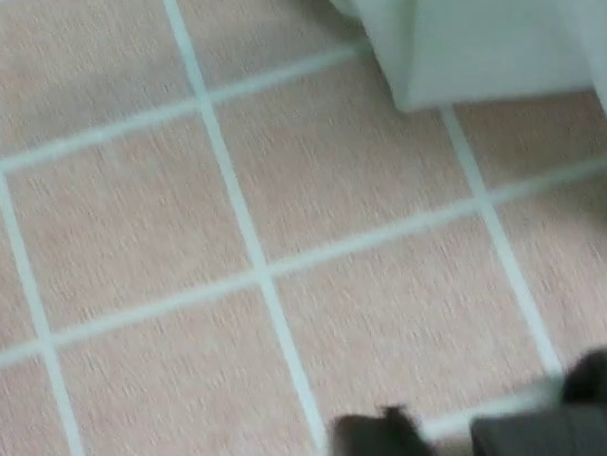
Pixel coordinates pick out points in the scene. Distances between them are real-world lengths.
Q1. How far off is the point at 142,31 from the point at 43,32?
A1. 22 millimeters

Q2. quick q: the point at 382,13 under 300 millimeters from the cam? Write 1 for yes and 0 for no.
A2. 1

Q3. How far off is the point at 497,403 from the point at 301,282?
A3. 44 millimeters

